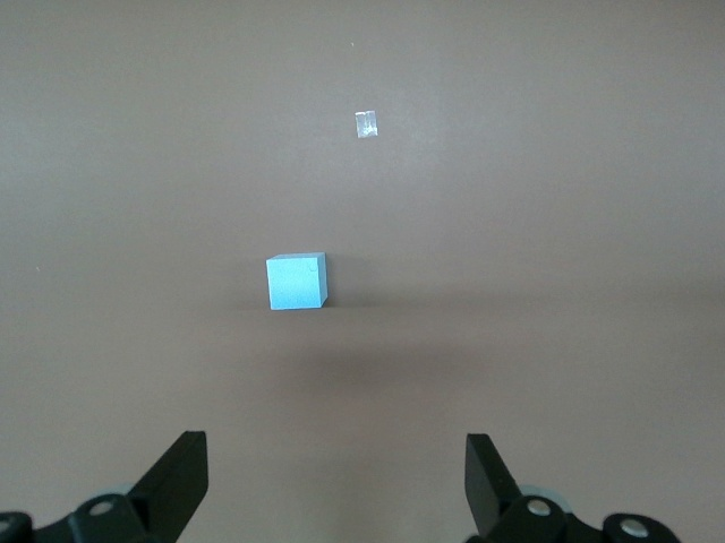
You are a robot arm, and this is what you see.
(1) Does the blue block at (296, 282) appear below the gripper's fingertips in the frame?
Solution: no
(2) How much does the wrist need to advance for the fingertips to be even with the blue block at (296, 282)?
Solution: roughly 36 cm
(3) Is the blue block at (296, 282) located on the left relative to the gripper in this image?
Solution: yes
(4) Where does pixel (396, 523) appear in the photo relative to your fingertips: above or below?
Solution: below
